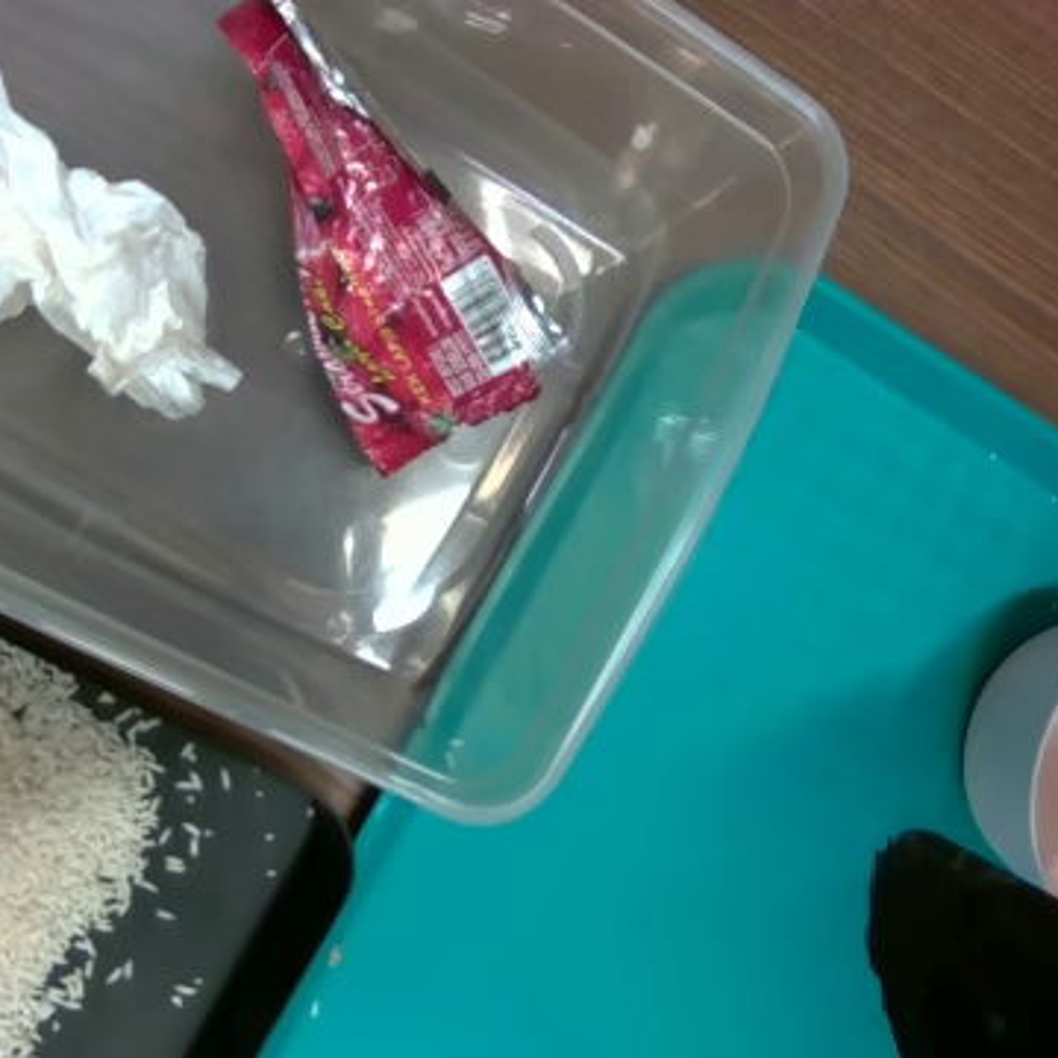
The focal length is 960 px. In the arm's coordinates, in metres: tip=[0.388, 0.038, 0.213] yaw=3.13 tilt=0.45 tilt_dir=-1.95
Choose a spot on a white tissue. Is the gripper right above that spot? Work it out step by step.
White tissue: at (22, 233)
Spot straight below the gripper: (300, 609)
Gap right in the picture ~ -0.072 m
Gap up in the picture ~ 0.102 m
Picture right, in the arm's axes = (cos(yaw), sin(yaw)) = (cos(3.13), sin(3.13)) = (-1.000, 0.012)
Picture up, in the arm's axes = (-sin(yaw), cos(yaw)) = (-0.012, -1.000)
Move = gap right * picture right + gap up * picture up = -0.072 * (-1.000, 0.012) + 0.102 * (-0.012, -1.000) = (0.071, -0.103) m
New position = tip + move = (0.388, 0.038) + (0.071, -0.103) = (0.459, -0.065) m
Length of the move = sqrt(0.071**2 + (-0.103)**2) = 0.125 m
Lined up (within 0.02 m)? 0.125 >= 0.02, so no
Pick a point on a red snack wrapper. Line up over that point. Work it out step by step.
Red snack wrapper: at (433, 336)
Spot straight below the gripper: (300, 609)
Gap right in the picture ~ 0.038 m
Gap up in the picture ~ 0.084 m
Picture right, in the arm's axes = (cos(yaw), sin(yaw)) = (cos(3.13), sin(3.13)) = (-1.000, 0.012)
Picture up, in the arm's axes = (-sin(yaw), cos(yaw)) = (-0.012, -1.000)
Move = gap right * picture right + gap up * picture up = 0.038 * (-1.000, 0.012) + 0.084 * (-0.012, -1.000) = (-0.039, -0.084) m
New position = tip + move = (0.388, 0.038) + (-0.039, -0.084) = (0.349, -0.046) m
Length of the move = sqrt((-0.039)**2 + (-0.084)**2) = 0.093 m
Lined up before moving (within 0.02 m)? 0.093 >= 0.02, so no
